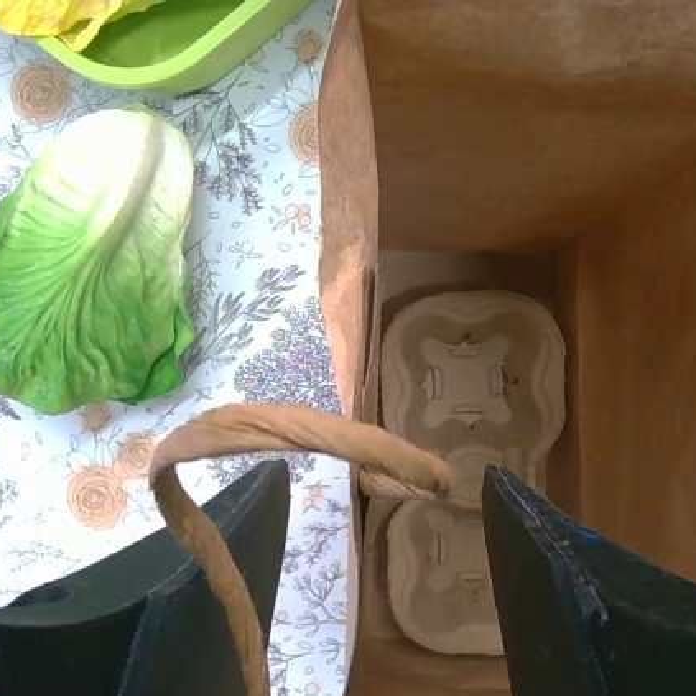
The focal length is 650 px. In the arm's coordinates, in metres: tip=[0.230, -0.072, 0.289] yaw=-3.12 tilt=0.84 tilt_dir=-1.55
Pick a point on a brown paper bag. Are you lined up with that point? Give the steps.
Brown paper bag: pixel (463, 147)
Spot straight below the gripper: (390, 415)
Error right in the image: about 0.024 m
Error up in the image: about 0.095 m
Image right, in the arm's axes = (cos(yaw), sin(yaw)) = (cos(-3.12), sin(-3.12)) = (-1.000, -0.022)
Image up, in the arm's axes = (-sin(yaw), cos(yaw)) = (0.022, -1.000)
Move = error right * image right + error up * image up = 0.024 * (-1.000, -0.022) + 0.095 * (0.022, -1.000) = (-0.022, -0.096) m
Goal = tip + move = (0.230, -0.072) + (-0.022, -0.096) = (0.208, -0.168) m
Length of the move = sqrt((-0.022)^2 + (-0.096)^2) = 0.098 m
Lined up (within 0.02 m)? 0.098 >= 0.02, so no
